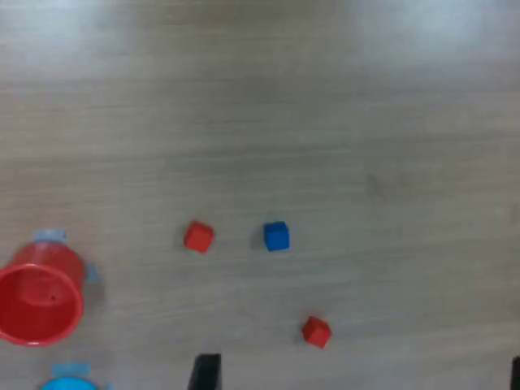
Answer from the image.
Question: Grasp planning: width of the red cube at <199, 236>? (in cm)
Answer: 3.0 centimeters

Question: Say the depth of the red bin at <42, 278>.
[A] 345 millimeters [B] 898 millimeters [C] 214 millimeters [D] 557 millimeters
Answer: D

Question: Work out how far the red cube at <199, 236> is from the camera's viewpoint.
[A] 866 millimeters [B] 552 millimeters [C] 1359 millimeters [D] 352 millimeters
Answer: B

